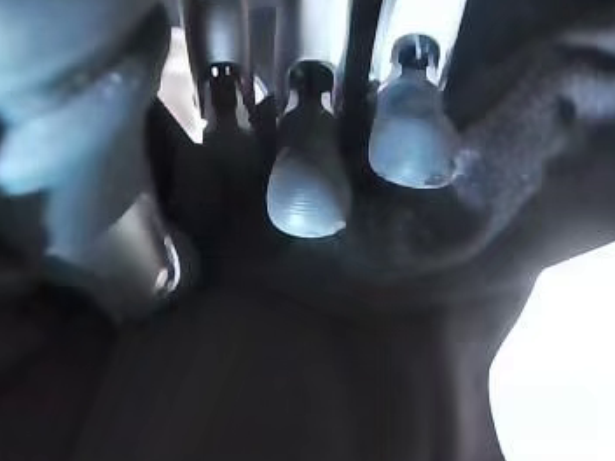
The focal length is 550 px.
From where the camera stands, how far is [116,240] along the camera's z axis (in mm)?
82

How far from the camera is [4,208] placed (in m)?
0.059

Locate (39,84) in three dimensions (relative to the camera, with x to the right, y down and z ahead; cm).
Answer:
(-2.1, -1.1, 4.0)

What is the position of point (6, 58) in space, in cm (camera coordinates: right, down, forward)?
(-2.2, -1.2, 3.7)

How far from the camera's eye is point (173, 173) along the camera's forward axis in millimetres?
100

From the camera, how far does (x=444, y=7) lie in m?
0.098

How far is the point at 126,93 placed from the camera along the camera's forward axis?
45 millimetres

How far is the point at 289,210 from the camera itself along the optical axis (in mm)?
85

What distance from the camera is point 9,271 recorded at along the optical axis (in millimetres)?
71

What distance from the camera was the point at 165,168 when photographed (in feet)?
0.323

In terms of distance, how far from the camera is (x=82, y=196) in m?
0.060
